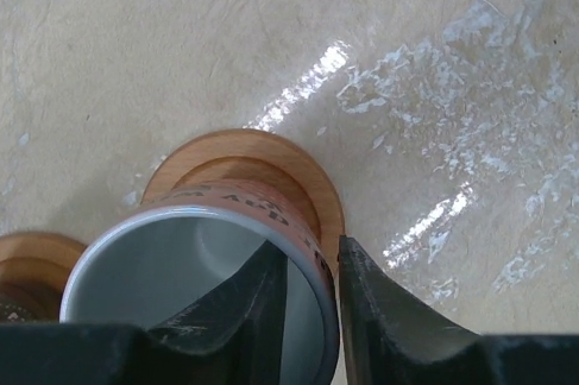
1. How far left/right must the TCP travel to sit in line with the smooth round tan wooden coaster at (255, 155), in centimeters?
2.4 centimeters left
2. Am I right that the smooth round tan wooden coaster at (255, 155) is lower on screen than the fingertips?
no
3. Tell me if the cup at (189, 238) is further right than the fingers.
no
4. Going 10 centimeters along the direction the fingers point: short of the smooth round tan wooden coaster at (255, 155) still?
no
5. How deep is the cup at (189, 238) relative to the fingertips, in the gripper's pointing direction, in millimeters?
13 millimeters
